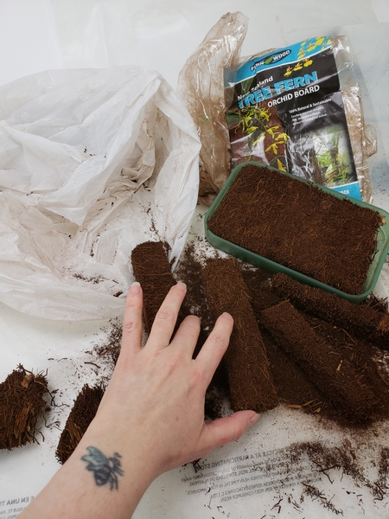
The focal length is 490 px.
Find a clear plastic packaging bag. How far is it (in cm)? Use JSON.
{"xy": [212, 98], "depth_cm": 57.4}
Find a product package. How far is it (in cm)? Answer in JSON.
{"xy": [302, 114], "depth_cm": 57.6}
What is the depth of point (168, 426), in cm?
39.3
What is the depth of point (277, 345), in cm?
51.4
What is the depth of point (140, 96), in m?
0.530
